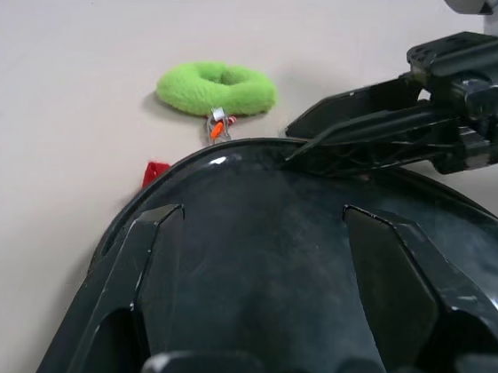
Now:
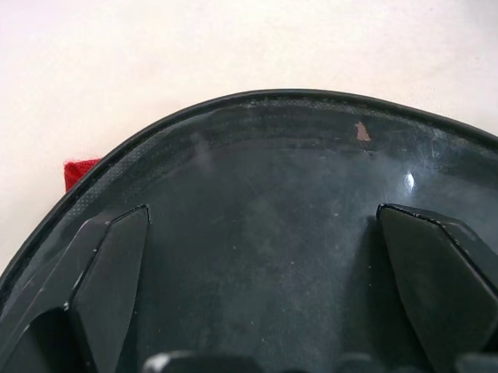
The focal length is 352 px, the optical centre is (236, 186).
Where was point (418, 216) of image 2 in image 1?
on the gripper
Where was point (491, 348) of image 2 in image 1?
on the gripper
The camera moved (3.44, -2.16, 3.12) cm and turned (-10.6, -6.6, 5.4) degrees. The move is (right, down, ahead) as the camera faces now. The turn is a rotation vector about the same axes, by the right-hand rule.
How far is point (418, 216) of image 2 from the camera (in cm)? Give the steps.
Match in image 1: it moves with the camera, so can't triangulate
Depth by eye ≈ 8.8 cm
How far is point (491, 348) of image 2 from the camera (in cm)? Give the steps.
Match in image 1: it moves with the camera, so can't triangulate
Depth by eye ≈ 5.9 cm
